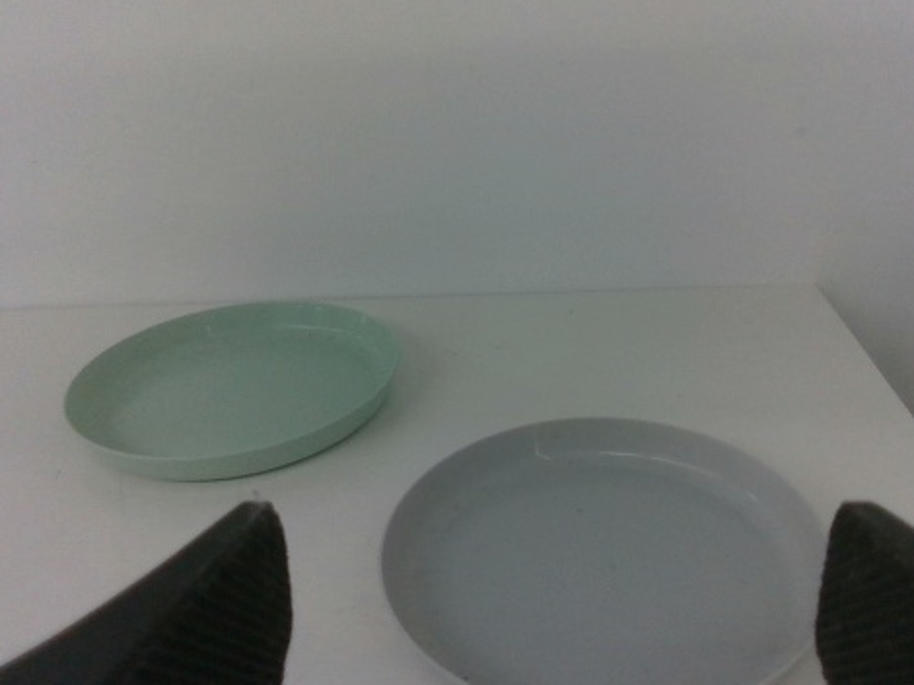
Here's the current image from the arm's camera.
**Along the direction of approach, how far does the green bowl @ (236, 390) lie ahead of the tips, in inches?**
15.4

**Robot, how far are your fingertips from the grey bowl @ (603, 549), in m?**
0.281

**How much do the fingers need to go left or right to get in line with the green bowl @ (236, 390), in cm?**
left by 17.2

